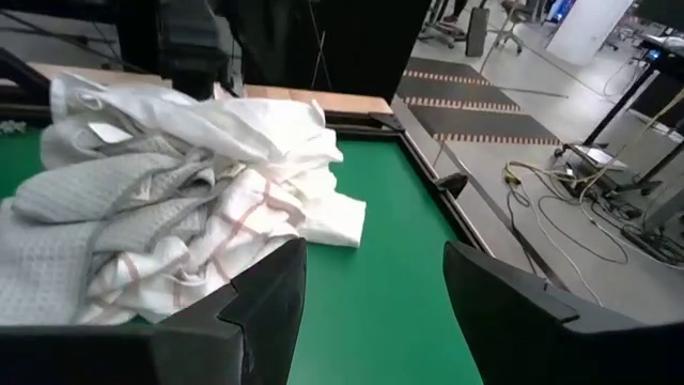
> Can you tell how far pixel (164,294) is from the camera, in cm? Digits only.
30.1
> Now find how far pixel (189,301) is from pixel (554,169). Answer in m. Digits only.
3.148
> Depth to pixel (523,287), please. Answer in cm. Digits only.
7.3
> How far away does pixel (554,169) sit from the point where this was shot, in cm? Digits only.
284.2
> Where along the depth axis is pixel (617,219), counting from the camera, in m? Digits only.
2.493
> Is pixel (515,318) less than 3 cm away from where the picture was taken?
No.
